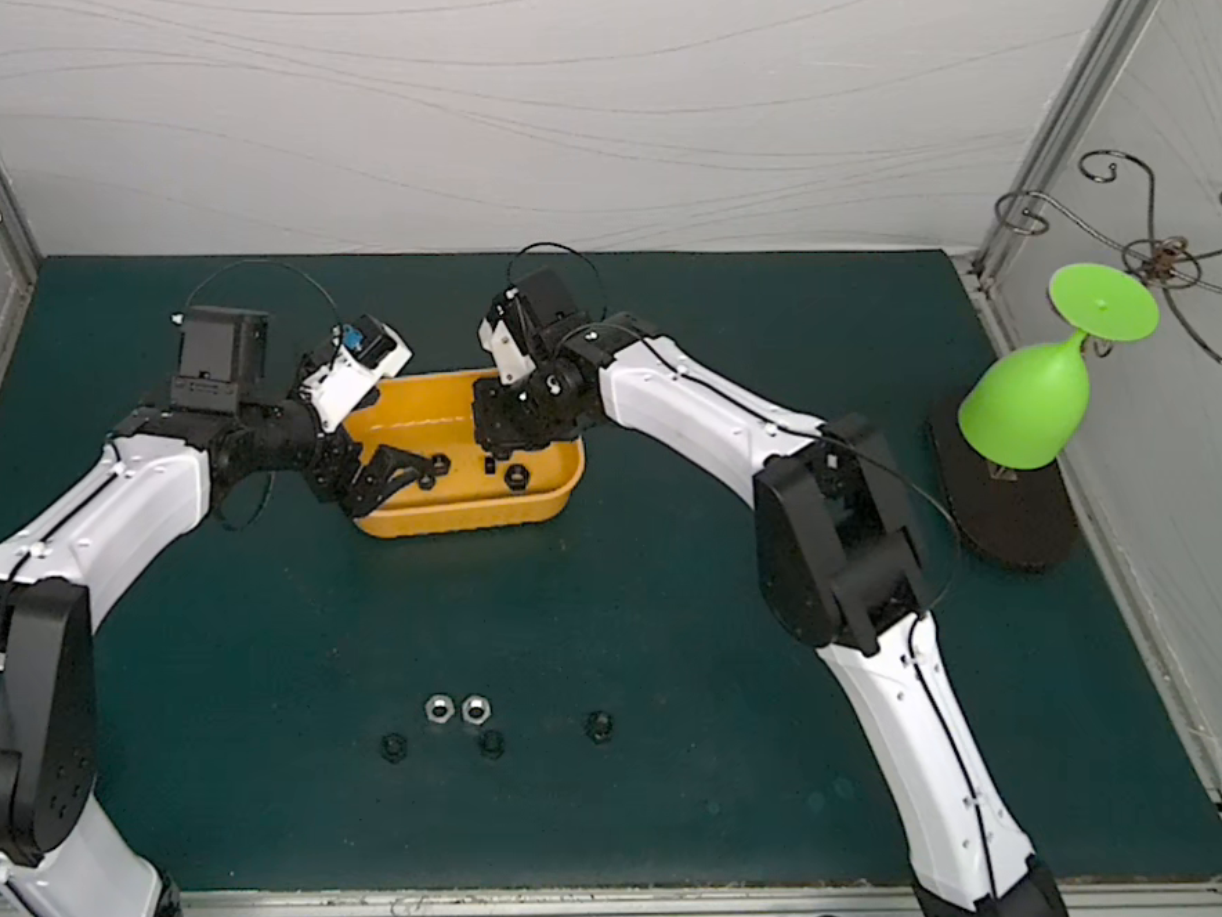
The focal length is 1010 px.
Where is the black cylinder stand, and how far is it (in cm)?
(1041, 516), 99.8 cm
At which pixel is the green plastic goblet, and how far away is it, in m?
(1026, 408), 0.803 m
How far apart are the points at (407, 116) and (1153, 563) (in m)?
0.894
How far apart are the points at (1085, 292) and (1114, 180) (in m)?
0.161
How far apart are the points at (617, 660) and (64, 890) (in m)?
0.514
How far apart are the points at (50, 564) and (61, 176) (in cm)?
77.6
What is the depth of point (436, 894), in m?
0.813
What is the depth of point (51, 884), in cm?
53.6
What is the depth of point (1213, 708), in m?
0.926
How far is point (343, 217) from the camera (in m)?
1.205
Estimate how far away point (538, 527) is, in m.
0.996
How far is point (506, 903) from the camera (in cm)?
81.8
